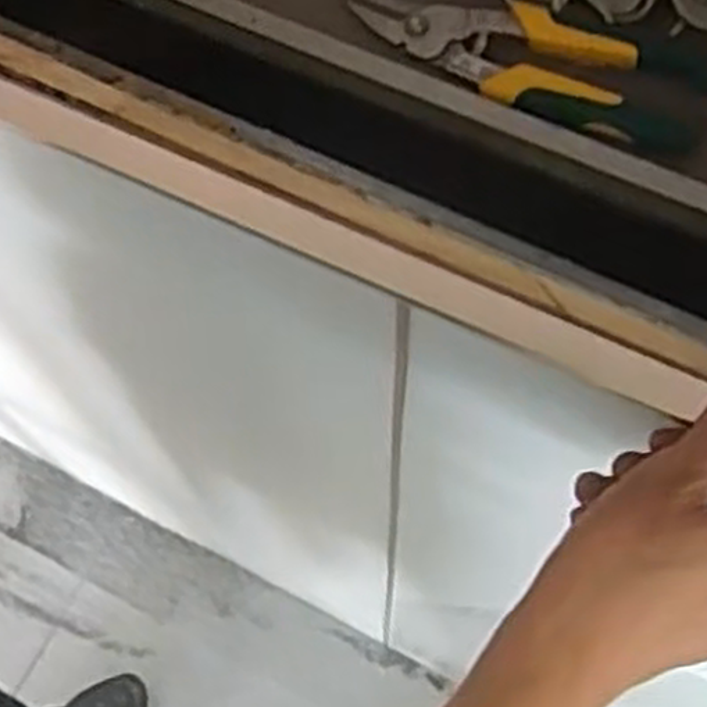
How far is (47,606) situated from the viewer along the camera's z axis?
1372 millimetres

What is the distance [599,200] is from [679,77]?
0.083 meters

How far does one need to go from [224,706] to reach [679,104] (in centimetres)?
100.0

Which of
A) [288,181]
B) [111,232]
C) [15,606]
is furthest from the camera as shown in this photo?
[15,606]

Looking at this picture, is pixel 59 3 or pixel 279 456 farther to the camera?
pixel 279 456

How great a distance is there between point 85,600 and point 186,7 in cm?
95.2

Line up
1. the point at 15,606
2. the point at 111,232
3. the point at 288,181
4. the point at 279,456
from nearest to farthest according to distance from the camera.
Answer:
the point at 288,181
the point at 111,232
the point at 279,456
the point at 15,606

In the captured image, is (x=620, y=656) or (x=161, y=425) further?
(x=161, y=425)

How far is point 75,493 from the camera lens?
144.6cm

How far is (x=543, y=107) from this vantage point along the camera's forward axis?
566 mm

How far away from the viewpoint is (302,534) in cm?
99.7

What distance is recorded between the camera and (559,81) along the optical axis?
1.875ft

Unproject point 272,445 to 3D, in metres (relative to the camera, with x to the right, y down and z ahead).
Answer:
(-0.061, 0.068, 0.809)

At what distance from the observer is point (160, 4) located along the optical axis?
608mm

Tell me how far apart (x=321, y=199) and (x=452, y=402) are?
15.0 cm

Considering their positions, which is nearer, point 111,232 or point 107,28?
point 111,232

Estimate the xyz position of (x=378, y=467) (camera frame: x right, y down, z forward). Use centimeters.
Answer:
(1.6, 7.6, 73.3)

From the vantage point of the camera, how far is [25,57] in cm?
47.4

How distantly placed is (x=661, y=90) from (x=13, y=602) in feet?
3.593

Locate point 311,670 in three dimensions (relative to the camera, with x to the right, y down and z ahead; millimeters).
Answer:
(-52, 383, 1326)

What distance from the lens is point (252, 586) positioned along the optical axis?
1.372m

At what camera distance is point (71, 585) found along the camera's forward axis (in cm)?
138.4

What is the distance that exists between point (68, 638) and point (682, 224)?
1.058 meters
